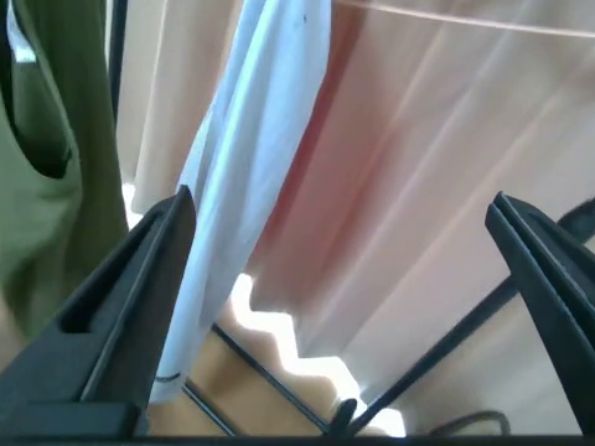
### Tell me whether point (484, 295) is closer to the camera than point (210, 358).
Yep.

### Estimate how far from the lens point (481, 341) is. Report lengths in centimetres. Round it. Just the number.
75

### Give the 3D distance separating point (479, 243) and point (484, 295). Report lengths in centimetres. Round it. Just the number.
11

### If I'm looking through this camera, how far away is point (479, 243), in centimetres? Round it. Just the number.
67

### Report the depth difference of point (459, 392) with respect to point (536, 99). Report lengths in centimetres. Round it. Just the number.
31

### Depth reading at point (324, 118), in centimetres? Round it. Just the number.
72

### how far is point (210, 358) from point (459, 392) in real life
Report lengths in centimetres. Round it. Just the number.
58

